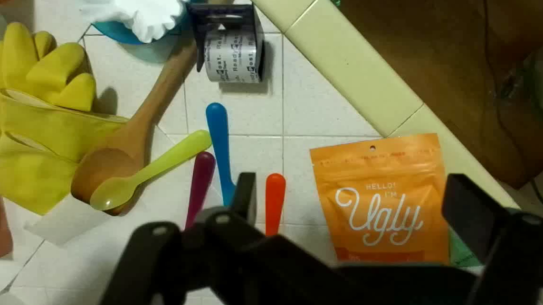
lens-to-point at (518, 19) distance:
1.097 m
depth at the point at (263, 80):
0.370 m
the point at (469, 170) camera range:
0.367 m
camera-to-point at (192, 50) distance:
0.367 m
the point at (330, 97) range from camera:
0.366 m
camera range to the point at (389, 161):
0.361 m
